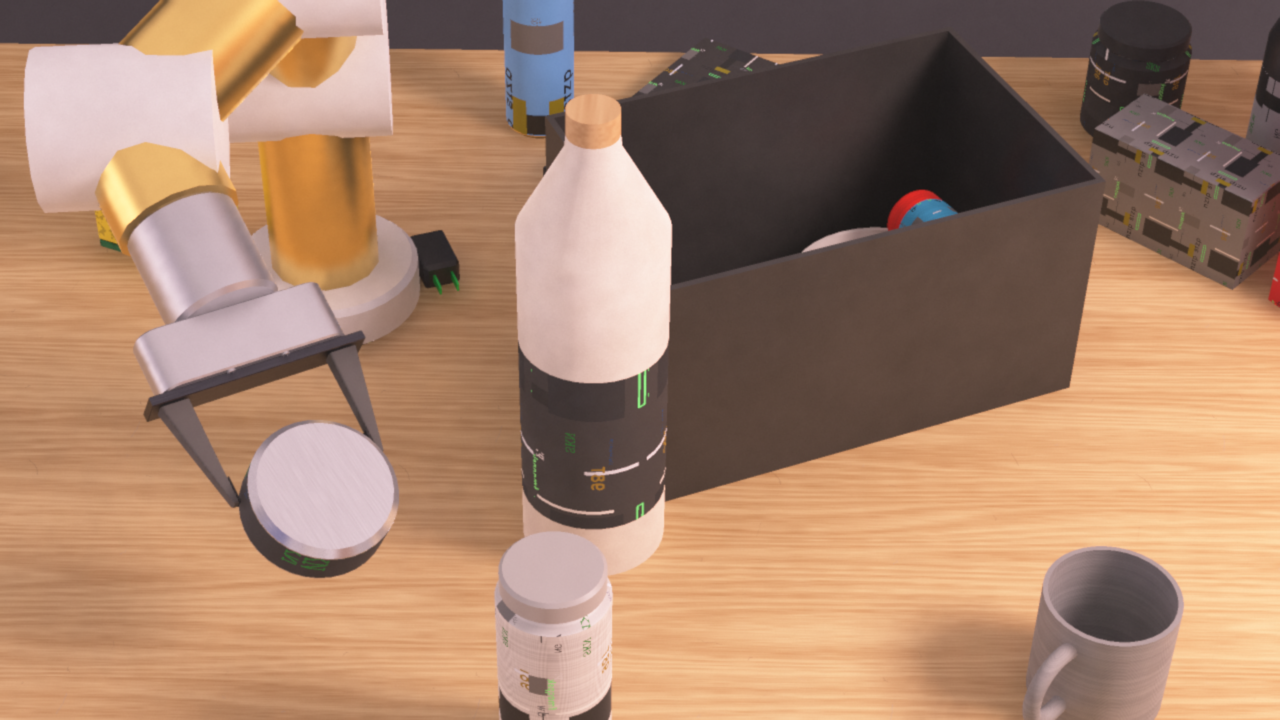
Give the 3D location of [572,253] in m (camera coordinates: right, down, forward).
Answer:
(-0.037, -0.058, 1.221)

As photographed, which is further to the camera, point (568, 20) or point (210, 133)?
point (568, 20)

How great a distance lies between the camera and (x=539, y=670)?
117.1cm

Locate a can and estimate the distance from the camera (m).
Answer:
[318, 499], 1.228 m

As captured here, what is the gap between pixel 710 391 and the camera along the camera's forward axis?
4.521 ft

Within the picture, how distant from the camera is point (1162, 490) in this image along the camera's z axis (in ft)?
4.71

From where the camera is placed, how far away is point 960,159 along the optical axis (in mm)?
1571

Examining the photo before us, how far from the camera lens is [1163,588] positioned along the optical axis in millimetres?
1274

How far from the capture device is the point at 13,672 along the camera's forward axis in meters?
1.30

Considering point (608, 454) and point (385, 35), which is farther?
point (385, 35)

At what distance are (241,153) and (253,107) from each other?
30.5cm

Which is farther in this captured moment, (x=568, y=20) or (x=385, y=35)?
(x=568, y=20)

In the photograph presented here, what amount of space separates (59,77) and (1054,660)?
25.58 inches

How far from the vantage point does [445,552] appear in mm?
1384

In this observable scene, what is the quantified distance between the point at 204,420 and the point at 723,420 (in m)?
0.35

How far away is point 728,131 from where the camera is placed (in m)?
1.52

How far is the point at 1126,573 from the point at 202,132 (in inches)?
23.15

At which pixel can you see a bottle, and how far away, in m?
(594, 343), 1.253 m

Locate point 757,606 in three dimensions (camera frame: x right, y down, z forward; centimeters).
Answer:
(7.1, 14.9, 135.2)
